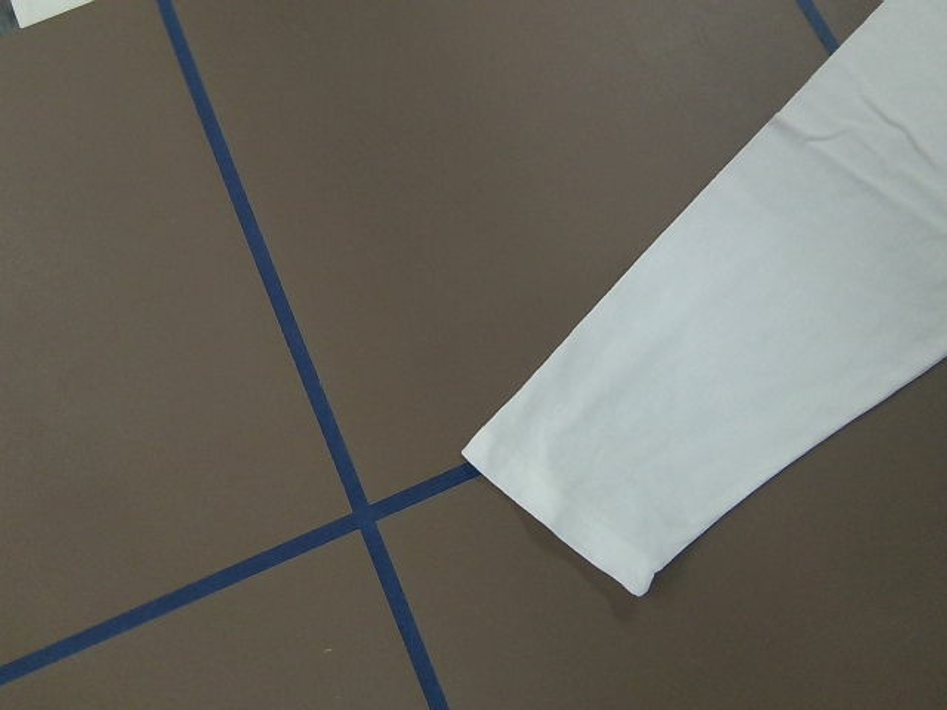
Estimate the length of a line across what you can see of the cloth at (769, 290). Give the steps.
Actual size ≈ 16.2 cm
Endpoints: (686, 210), (882, 399)
Size in the image = √((882 - 686)² + (399 - 210)²) = 272 px
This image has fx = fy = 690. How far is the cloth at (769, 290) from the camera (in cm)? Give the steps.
Depth = focal length · actual size / size in the image = 690 · 16.2 / 272 = 41.1 cm
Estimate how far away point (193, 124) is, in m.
0.450
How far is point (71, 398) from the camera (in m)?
0.414
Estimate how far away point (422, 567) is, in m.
0.392
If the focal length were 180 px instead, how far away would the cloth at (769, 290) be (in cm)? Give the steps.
Depth = focal length · actual size / size in the image = 180 · 16.2 / 272 = 10.7 cm
